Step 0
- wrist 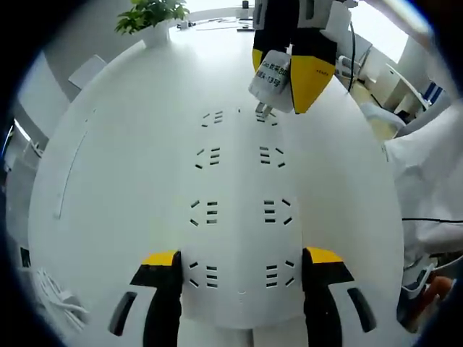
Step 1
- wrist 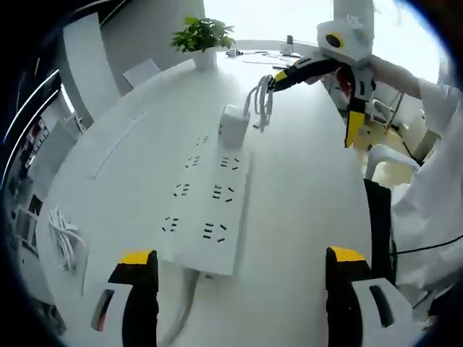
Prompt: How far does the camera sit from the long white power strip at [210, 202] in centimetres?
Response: 15.7 cm.

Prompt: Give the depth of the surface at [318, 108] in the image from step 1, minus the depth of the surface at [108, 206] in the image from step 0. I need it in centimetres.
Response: 18.0 cm.

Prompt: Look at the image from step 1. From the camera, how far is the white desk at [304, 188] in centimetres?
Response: 19.1 cm.

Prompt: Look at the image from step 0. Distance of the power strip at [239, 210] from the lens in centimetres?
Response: 10.1 cm.

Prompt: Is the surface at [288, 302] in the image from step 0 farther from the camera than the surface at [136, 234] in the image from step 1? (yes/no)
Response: No.

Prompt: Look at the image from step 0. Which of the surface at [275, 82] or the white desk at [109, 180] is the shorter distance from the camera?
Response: The surface at [275, 82].

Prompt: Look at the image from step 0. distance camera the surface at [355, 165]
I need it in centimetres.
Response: 14.6 cm.

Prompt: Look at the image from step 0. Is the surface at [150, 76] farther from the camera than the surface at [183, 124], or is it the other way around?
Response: The surface at [150, 76].

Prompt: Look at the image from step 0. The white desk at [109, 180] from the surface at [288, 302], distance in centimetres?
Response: 22.9 cm.

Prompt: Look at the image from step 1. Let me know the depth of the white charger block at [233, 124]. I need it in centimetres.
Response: 17.5 cm.

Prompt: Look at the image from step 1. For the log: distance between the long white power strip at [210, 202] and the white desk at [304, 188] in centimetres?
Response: 12.3 cm.

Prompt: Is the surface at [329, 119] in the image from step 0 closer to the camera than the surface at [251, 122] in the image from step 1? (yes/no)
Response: Yes.

